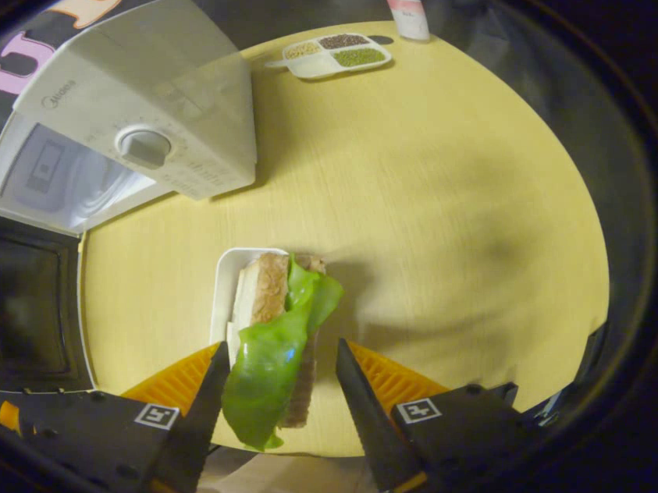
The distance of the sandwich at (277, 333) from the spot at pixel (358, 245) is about 14 cm.
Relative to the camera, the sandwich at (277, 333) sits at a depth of 10 cm.
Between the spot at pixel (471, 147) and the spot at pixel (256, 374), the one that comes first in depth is the spot at pixel (256, 374).
